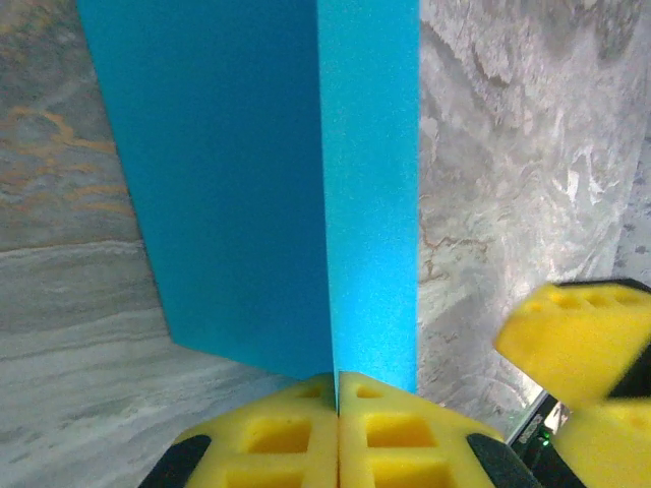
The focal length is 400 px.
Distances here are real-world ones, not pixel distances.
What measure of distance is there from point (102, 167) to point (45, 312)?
1.16 inches

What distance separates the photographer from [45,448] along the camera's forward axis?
0.263 feet

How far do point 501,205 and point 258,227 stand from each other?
0.566 feet

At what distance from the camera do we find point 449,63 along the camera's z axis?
14.6cm

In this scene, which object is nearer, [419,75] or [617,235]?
[419,75]

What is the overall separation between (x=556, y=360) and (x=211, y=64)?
0.522ft

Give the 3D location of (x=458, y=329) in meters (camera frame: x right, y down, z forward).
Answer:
(0.066, 0.044, 0.207)

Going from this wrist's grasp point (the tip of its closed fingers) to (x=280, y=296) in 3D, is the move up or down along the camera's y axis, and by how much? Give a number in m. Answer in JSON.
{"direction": "up", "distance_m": 0.025}

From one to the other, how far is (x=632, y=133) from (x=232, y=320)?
0.452m

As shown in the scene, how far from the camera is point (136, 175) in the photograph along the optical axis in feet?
0.248

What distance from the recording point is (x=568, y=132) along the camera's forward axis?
25.5cm

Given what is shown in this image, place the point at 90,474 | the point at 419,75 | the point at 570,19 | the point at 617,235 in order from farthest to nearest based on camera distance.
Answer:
1. the point at 617,235
2. the point at 570,19
3. the point at 419,75
4. the point at 90,474

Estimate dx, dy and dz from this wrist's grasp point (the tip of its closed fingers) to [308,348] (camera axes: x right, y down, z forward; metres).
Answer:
(-0.006, -0.014, -0.012)

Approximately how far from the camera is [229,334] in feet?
0.281

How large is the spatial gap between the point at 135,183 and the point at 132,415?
0.178 ft

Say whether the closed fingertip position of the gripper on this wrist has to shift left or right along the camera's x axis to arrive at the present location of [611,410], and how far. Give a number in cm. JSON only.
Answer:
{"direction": "right", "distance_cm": 7.3}

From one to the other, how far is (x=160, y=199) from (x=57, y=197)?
17mm

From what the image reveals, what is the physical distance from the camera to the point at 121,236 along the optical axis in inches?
3.18

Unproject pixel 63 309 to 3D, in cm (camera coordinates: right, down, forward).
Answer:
(-5.2, 1.3, 7.6)

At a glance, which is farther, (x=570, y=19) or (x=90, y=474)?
(x=570, y=19)

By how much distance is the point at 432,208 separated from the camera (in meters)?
0.161

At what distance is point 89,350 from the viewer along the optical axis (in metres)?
0.081

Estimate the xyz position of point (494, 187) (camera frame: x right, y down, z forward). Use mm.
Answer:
(82, -28, 197)

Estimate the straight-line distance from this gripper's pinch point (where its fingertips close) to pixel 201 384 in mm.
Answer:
36

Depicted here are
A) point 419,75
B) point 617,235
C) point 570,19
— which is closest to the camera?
point 419,75

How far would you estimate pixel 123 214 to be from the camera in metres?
0.080

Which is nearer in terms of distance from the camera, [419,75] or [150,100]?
[150,100]
